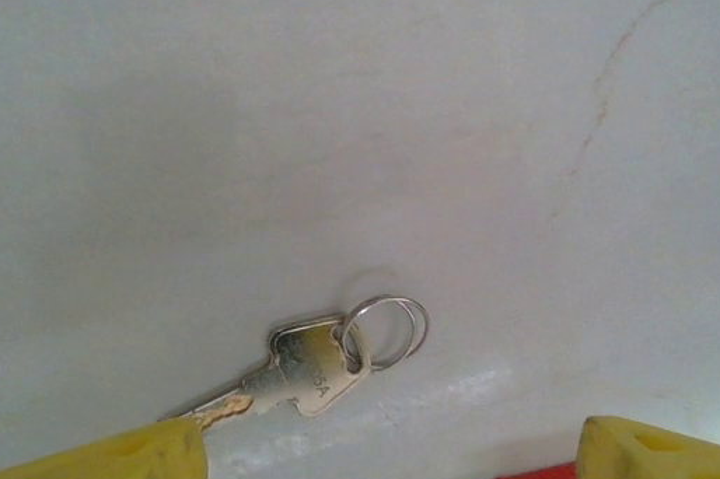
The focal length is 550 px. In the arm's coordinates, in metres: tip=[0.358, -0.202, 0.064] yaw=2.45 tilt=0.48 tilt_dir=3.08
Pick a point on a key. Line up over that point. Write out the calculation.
Key: pixel (308, 370)
Where the gripper would land: (320, 359)
Offset right in the picture ≈ -0.003 m
Offset up in the picture ≈ -0.003 m
Picture right, in the arm's axes = (cos(yaw), sin(yaw)) = (cos(2.45), sin(2.45)) = (-0.770, 0.638)
Picture up, in the arm's axes = (-sin(yaw), cos(yaw)) = (-0.638, -0.770)
Move = offset right × picture right + offset up × picture up = -0.003 × (-0.770, 0.638) + (-0.003) × (-0.638, -0.770) = (0.004, 0.000) m
Target = tip + move = (0.358, -0.202) + (0.004, 0.000) = (0.362, -0.202) m
Distance to move = √(0.004² + 0.000²) = 0.004 m
Lined up already (within 0.02 m)? 0.004 < 0.02, so yes
